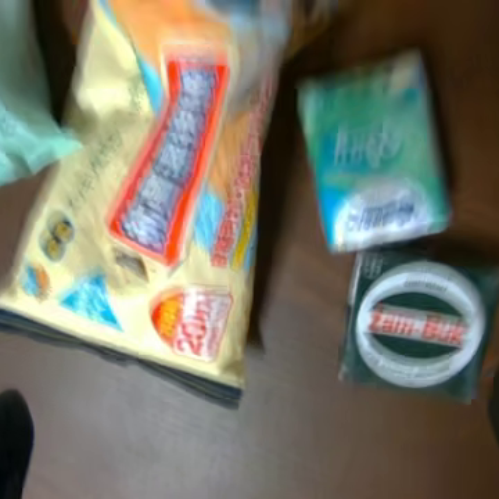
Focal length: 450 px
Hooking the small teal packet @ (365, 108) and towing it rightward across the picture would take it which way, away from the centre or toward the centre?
Away from the centre.
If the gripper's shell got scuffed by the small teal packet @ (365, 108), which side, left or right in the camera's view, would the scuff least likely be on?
Left.
